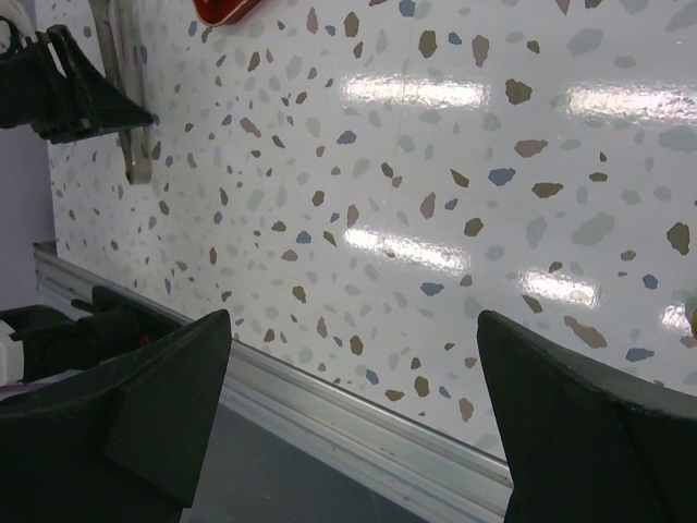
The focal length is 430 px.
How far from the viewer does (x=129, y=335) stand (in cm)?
55.0

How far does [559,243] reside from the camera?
0.959ft

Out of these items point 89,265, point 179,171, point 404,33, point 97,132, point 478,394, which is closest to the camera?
point 404,33

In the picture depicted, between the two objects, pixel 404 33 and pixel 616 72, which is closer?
pixel 616 72

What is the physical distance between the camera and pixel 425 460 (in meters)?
0.38

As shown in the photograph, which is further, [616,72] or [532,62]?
[532,62]

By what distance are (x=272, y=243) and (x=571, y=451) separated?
37.7cm

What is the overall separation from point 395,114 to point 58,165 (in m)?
0.57

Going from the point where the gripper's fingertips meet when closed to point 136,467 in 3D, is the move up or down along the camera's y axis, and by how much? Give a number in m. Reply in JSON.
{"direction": "down", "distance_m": 0.023}

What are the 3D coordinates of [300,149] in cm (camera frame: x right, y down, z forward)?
(-5.3, -10.9, 39.5)

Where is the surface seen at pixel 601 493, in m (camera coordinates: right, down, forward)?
(0.043, 0.040, 0.075)

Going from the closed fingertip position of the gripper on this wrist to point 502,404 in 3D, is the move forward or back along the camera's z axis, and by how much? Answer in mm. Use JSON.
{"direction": "back", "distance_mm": 26}

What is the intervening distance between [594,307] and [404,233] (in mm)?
149

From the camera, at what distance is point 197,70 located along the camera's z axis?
17.57 inches

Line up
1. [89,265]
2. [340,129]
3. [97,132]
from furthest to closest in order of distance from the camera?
[89,265] > [97,132] > [340,129]

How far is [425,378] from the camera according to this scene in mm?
368

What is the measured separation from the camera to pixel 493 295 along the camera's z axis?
1.060ft

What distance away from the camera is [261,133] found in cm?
41.5

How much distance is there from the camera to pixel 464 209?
1.060 feet

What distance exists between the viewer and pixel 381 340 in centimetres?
38.5

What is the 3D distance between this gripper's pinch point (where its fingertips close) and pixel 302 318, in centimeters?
28.9

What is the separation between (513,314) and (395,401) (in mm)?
138

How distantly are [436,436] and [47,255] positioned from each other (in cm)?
69.2

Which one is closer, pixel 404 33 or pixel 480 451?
pixel 404 33

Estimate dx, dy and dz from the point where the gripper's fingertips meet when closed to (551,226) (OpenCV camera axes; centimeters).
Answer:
(13.5, -4.7, 14.4)

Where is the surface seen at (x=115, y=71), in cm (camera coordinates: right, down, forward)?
(-28.3, -23.1, 49.7)

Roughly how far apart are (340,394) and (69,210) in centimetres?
52.5
